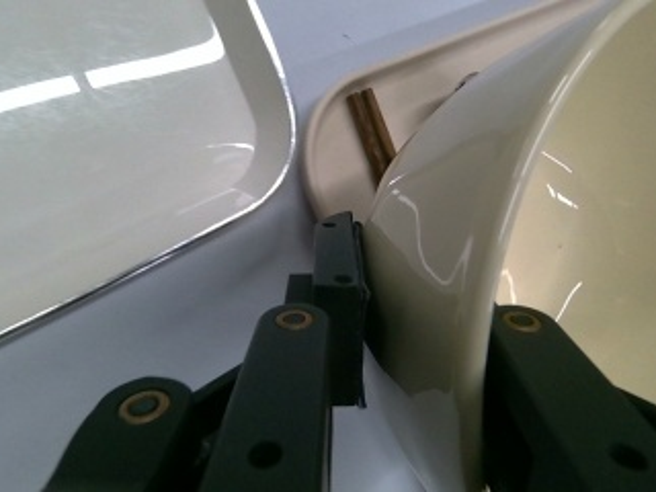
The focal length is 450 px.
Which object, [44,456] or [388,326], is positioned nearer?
[388,326]

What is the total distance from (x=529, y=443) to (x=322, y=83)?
14.6 centimetres

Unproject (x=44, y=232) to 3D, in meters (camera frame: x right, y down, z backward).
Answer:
(-0.083, -0.004, -0.130)

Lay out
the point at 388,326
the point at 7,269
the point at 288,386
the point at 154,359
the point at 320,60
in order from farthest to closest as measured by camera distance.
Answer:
1. the point at 320,60
2. the point at 154,359
3. the point at 7,269
4. the point at 388,326
5. the point at 288,386

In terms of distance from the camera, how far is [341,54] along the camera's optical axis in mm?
173

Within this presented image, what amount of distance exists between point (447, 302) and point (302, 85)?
4.81 inches

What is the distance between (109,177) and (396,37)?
125 millimetres

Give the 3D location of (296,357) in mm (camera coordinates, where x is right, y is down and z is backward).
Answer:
(-5, 17, -66)

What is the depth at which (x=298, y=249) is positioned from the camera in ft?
0.554

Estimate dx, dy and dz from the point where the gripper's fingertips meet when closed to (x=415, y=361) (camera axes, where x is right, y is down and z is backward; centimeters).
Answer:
(0.4, 1.9, 3.3)

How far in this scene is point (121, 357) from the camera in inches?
5.63

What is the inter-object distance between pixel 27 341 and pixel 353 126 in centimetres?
13.0

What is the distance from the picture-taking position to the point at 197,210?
149mm

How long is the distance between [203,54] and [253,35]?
0.057ft

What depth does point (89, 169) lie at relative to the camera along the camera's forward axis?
0.134 metres

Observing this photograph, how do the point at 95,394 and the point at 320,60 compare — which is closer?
the point at 95,394

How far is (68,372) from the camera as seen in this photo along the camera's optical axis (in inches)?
5.36

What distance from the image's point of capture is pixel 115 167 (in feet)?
0.451

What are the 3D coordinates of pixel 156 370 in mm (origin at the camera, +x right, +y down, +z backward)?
(-57, 41, -148)

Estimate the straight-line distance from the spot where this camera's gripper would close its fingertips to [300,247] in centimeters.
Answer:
6.2

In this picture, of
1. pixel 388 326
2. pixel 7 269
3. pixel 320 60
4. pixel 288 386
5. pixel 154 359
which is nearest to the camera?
pixel 288 386

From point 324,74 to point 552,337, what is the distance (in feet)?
0.437

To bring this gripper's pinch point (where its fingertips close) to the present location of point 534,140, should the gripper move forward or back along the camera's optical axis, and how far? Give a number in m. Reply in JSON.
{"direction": "back", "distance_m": 0.049}

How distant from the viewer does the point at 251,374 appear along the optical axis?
0.062 m

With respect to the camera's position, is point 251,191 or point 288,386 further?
point 251,191

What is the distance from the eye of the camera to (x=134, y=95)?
0.139m

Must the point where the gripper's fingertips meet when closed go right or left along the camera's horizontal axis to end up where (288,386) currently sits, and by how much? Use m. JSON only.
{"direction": "left", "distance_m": 0.017}
